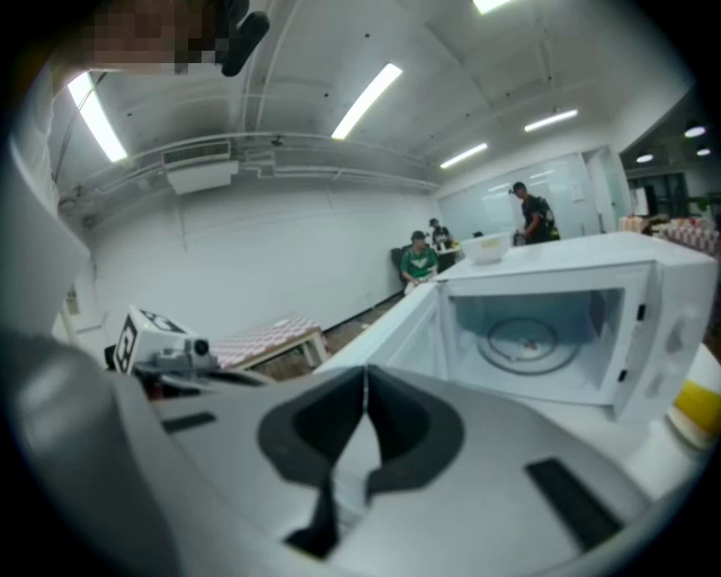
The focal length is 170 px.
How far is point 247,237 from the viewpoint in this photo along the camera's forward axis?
2.31m

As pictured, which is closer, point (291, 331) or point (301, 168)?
point (291, 331)

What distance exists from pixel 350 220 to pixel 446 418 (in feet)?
12.01

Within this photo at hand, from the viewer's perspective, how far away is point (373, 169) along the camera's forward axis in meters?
3.54

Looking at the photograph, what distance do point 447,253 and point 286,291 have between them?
3394 mm

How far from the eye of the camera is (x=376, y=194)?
3908mm

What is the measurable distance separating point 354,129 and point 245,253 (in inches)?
127.52

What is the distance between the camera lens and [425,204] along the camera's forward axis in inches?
197.83

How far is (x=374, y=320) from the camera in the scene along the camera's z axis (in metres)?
2.89

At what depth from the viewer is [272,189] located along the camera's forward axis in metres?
2.55

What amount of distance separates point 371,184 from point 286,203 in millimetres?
2171

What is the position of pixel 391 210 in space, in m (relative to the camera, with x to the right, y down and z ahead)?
(0.671, -1.882, 4.135)

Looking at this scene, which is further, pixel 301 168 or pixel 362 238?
pixel 362 238

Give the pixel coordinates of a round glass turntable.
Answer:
(525, 338)

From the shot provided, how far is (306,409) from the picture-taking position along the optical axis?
0.06 metres

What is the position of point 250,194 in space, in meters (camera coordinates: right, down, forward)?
(-1.931, -1.496, 2.339)

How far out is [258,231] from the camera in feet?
7.92

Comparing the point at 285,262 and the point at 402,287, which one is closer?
the point at 285,262
